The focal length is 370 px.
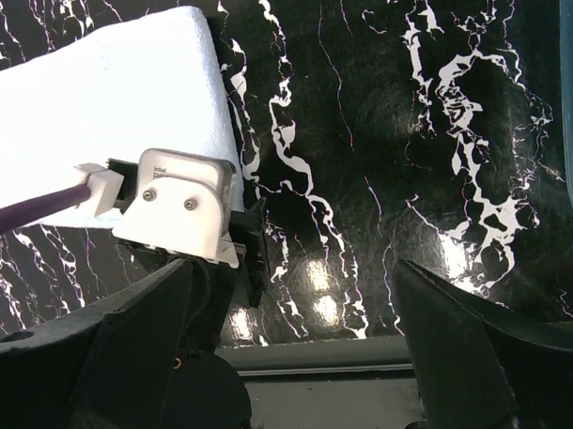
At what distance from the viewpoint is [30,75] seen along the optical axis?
39.7 cm

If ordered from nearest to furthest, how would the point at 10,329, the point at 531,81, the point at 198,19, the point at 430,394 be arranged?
the point at 430,394
the point at 531,81
the point at 198,19
the point at 10,329

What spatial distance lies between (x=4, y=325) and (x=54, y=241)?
200 mm

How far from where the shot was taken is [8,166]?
0.446m

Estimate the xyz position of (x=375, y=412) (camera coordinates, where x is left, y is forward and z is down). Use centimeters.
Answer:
(-8.7, 35.3, 19.5)

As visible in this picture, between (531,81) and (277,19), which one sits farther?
(277,19)

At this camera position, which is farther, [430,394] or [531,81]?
[531,81]

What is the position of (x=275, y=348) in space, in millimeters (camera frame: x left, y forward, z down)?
(11, 381, 140)

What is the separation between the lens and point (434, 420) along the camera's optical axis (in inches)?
4.15

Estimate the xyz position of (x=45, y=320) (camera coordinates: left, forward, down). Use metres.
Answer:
(0.332, 0.507, 0.146)

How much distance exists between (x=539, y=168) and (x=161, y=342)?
27.3cm

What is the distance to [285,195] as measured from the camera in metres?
0.334

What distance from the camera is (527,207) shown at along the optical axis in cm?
26.7

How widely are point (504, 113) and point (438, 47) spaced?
6.7 cm

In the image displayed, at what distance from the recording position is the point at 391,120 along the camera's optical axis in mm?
286

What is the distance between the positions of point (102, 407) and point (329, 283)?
27.1cm

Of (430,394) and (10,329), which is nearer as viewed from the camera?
(430,394)

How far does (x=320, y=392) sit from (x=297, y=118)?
271 millimetres

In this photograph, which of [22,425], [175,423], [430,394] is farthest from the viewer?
[175,423]

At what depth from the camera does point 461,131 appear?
27.0cm

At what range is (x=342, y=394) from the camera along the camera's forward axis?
362 millimetres

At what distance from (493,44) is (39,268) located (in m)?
0.553

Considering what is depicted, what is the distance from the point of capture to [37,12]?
38.2 cm
